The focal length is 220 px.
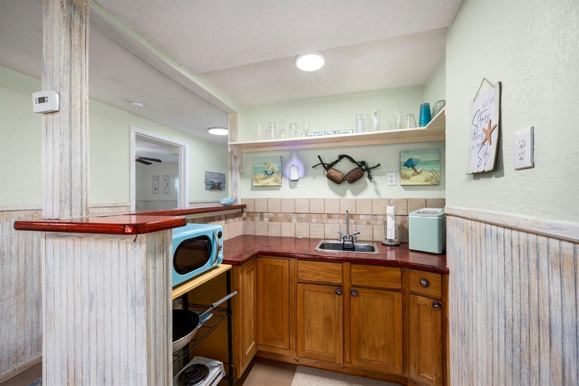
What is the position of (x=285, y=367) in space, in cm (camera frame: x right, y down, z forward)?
(-3, 139, 180)

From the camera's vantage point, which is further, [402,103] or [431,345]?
[402,103]

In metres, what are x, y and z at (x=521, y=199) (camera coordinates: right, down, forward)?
(0.82, 0.02, 0.80)

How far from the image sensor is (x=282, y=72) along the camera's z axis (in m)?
1.98

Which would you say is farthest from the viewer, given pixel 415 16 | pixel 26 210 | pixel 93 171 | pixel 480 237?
pixel 93 171

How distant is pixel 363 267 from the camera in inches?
64.4

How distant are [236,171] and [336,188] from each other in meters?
1.17

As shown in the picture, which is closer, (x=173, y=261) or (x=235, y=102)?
(x=173, y=261)

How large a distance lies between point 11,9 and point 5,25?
24 cm

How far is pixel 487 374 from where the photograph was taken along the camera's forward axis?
967mm

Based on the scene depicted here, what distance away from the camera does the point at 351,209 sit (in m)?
2.30

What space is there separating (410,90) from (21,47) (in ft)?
10.6

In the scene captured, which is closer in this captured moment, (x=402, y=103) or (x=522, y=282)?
(x=522, y=282)

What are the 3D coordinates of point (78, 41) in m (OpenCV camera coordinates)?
(-0.95, -0.68, 1.01)

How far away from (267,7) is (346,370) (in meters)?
2.49

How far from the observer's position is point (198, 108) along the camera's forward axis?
2.91 m

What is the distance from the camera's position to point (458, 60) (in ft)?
4.18

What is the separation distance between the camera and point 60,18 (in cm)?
96

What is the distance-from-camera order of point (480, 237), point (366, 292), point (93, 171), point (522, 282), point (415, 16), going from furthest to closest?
point (93, 171), point (366, 292), point (415, 16), point (480, 237), point (522, 282)

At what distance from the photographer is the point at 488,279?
0.96 m

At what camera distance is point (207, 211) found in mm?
2002

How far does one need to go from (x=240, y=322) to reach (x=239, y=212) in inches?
48.9

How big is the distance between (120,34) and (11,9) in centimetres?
63
